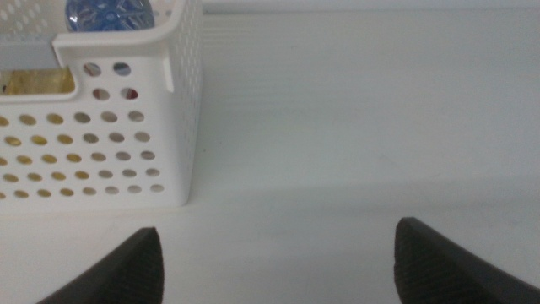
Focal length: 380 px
Input: Along the hand's own axes, what displacement gets it to the blue cap? Give it in centimetres. No need to be exact.
Output: left 13; up 7; forward 21
Input: Which way, and how far, should the hand shift sideways to be centered on the dustbin? Give it in centimetres. No need to be exact.
Output: left 9
Input: What depth would a depth sensor at the camera report for the dustbin? Give it in centimetres. No need to be exact. Just the number.
Output: 24
